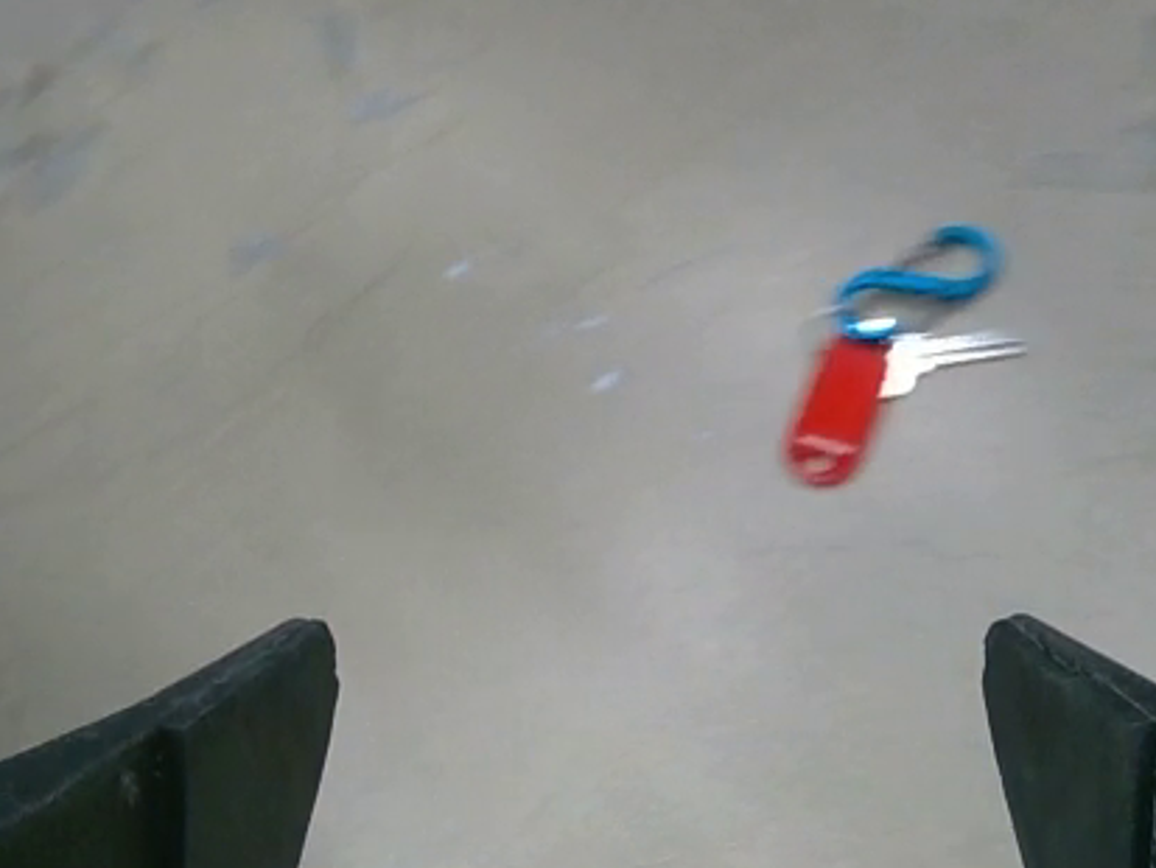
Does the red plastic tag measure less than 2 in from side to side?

Yes.

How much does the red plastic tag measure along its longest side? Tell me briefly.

Maybe 1.8 in.

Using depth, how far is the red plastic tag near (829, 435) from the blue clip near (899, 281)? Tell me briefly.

About 2.0 in apart.

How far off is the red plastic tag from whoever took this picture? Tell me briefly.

The depth is 12.3 in.

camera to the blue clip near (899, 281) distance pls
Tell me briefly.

12.6 in.

